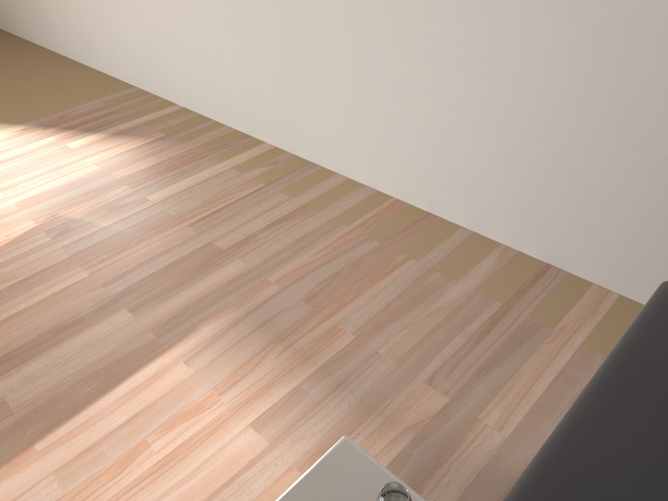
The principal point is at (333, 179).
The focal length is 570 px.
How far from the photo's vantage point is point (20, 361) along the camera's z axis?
1.75 metres

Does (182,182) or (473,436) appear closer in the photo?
(473,436)

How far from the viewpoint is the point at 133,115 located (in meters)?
3.40

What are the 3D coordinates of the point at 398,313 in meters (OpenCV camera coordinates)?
(0.20, 0.43, 1.83)

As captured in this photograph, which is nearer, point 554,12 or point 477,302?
point 554,12

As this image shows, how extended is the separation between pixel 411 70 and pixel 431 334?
3.08ft

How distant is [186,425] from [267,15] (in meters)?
1.73

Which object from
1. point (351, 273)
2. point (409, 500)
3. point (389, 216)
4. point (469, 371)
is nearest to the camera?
point (409, 500)

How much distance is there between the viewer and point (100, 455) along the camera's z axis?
57.3 inches

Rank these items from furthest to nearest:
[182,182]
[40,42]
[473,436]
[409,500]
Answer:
[40,42], [182,182], [473,436], [409,500]

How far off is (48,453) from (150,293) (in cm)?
61

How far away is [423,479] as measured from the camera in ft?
4.43

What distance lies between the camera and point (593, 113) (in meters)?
1.67

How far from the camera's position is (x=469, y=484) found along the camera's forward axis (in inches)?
52.4

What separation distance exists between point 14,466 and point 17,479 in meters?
0.04

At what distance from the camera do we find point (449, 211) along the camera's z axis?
224cm

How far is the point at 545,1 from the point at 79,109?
2887mm

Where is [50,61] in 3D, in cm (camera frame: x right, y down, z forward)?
(-220, -92, 446)

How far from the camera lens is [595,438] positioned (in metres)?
0.70

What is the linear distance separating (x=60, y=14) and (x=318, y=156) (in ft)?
9.09

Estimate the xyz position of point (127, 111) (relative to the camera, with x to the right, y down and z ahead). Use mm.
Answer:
(-1247, -412, 3467)

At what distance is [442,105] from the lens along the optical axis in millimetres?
2056
